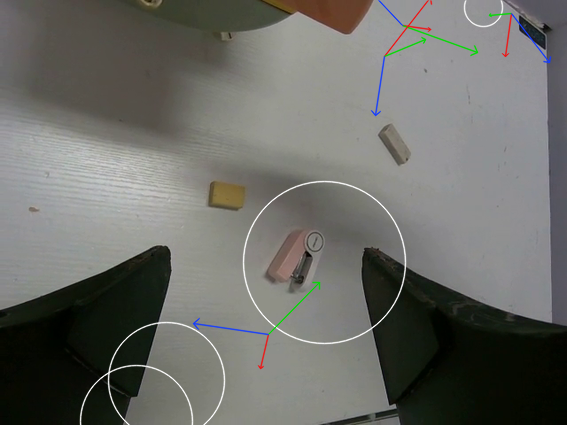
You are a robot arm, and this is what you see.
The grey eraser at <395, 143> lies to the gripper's right.
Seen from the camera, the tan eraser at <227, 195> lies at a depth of 34 centimeters.
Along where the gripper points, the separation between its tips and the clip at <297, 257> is 11 centimeters.
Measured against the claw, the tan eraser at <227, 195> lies left.
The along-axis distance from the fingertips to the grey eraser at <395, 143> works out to 29 centimeters.
